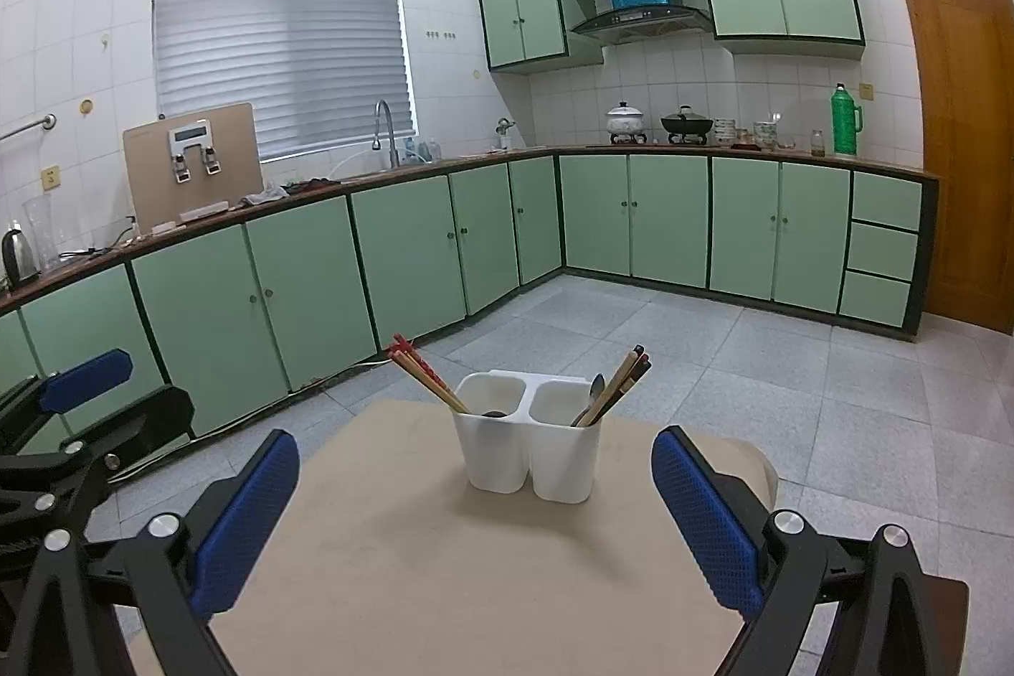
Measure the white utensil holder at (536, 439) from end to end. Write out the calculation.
Real span ~ 14.3 cm
Edges: (456, 429), (598, 443)
Apparent span = sqrt((598 - 456)**2 + (443 - 429)**2) = 143 px
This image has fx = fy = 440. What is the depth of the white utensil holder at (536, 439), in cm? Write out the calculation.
Distance = focal length * real span / apparent span = 440 * 14.3 / 143 = 44.0 cm
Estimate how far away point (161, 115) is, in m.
1.44
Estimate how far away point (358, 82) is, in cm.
210.4
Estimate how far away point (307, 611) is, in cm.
32.5
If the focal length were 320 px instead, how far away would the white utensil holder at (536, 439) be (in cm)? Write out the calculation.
Distance = focal length * real span / apparent span = 320 * 14.3 / 143 = 32.0 cm
